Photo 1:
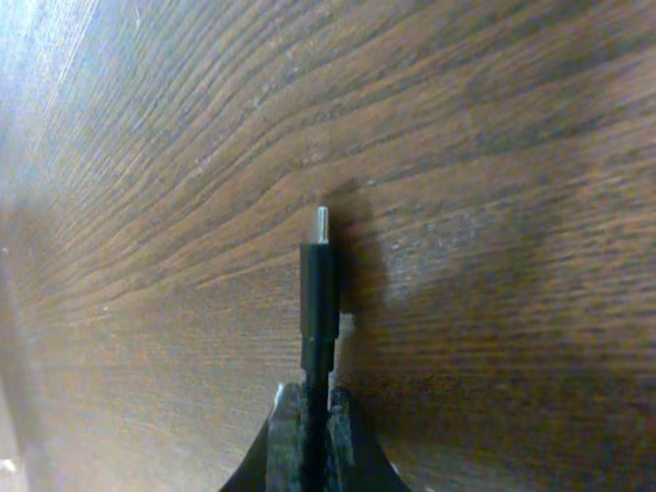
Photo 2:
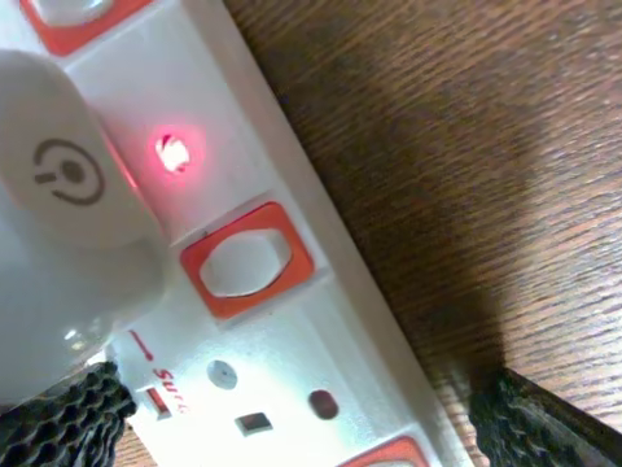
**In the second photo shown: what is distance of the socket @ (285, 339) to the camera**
Somewhere near 79 mm.

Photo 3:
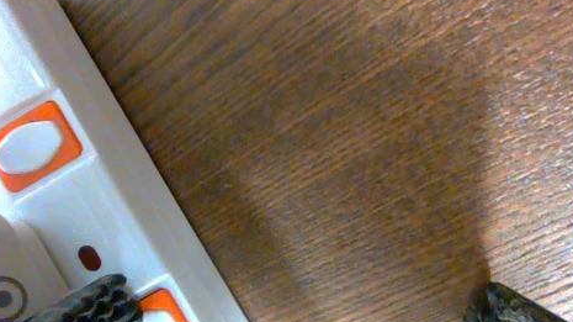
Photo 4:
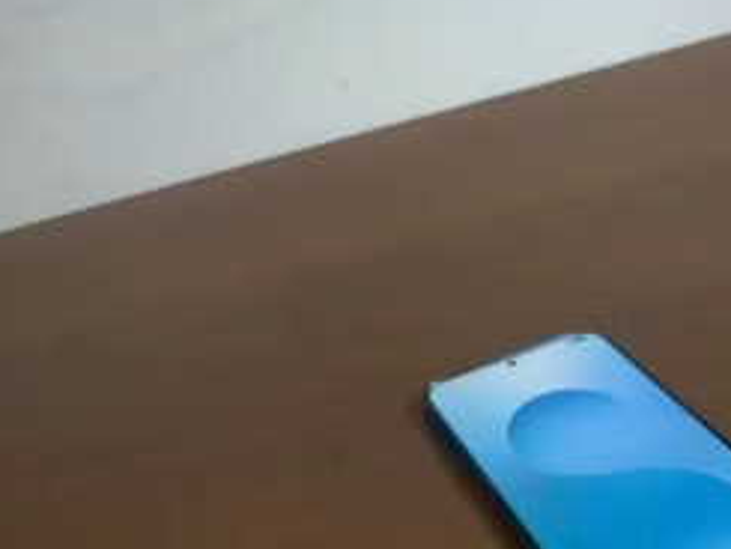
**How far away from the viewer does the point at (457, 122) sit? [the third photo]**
About 90 mm from the camera.

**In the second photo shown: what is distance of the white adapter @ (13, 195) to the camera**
About 46 mm from the camera.

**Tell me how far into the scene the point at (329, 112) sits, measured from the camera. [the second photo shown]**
It's roughly 86 mm from the lens.

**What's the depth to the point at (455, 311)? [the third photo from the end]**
92 mm.

